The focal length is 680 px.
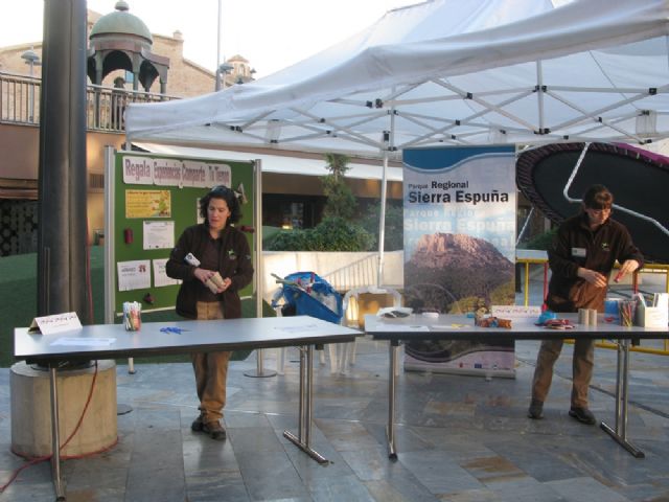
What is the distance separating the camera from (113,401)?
4.25 m

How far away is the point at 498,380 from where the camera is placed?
6.30 meters

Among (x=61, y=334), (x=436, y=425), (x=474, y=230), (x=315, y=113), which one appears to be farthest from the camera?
(x=315, y=113)

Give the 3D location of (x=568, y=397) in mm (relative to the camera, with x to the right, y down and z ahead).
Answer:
(1974, 1241, 5719)

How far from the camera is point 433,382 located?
6.20 metres

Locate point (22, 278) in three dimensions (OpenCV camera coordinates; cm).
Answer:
(-488, 43, 1058)

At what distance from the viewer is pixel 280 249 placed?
1202 cm

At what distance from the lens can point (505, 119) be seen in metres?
7.53

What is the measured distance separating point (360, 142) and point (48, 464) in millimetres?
4971

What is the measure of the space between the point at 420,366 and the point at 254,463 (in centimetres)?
278

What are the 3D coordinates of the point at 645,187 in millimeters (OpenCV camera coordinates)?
(2865, -583, 6234)

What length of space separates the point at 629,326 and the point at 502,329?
813 millimetres

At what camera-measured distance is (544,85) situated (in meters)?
6.12

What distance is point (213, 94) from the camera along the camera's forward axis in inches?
230

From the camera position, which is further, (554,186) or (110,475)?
(554,186)

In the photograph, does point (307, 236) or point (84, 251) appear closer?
point (84, 251)

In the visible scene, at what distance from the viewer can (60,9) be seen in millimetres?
4129

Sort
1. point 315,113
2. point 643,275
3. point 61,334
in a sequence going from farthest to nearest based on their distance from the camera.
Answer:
1. point 643,275
2. point 315,113
3. point 61,334

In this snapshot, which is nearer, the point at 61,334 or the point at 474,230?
the point at 61,334

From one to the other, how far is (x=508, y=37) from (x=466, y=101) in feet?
12.3

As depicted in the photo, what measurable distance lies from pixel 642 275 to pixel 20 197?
44.8 feet

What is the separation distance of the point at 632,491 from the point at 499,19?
11.2 feet

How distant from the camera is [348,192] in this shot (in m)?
17.1
